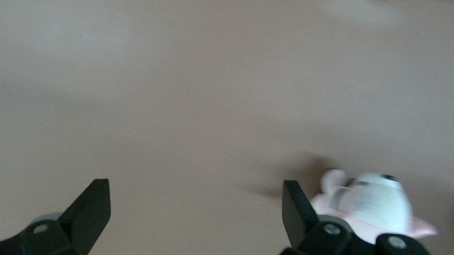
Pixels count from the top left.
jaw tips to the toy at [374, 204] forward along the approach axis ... 25.3 centimetres
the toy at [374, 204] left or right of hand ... right
